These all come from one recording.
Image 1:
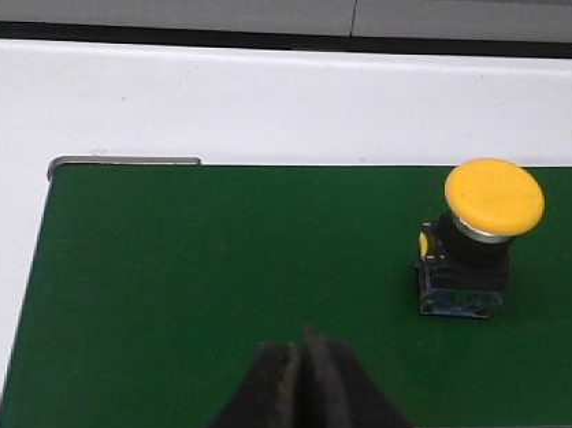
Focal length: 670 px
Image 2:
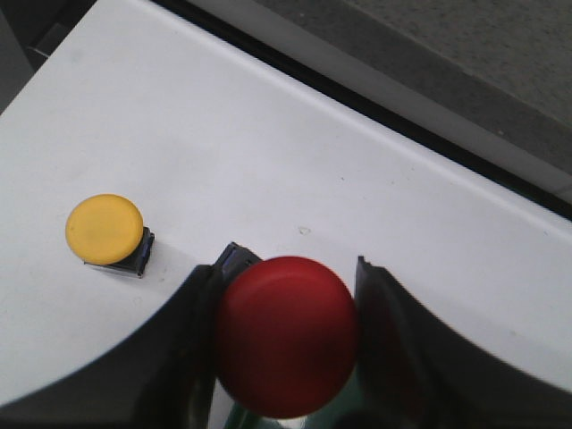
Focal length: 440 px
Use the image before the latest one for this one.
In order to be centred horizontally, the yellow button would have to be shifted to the left.
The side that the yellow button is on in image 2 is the left.
